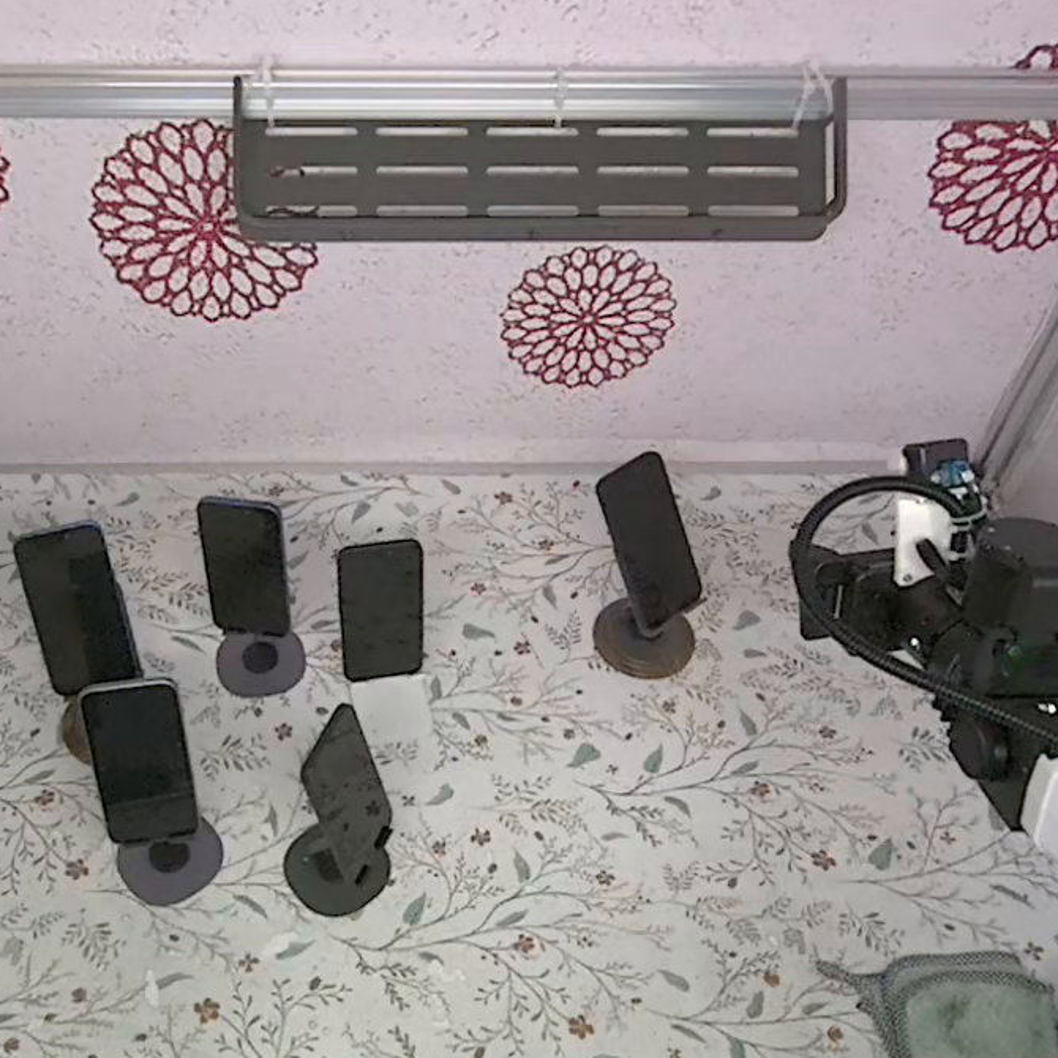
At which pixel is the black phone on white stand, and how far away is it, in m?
(376, 572), 0.960 m
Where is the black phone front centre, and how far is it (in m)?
(346, 785), 0.875 m
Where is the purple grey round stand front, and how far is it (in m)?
(163, 872), 0.952 m
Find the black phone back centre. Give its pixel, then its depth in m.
(248, 575), 0.996 m
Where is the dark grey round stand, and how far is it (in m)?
(335, 870), 0.886 m
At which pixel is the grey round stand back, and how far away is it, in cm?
(258, 667), 108.4 cm
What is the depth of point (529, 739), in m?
1.036
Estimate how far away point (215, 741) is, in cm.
103.6
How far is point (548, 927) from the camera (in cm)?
92.5
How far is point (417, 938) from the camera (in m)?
0.918
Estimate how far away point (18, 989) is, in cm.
89.3
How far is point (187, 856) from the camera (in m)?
0.963
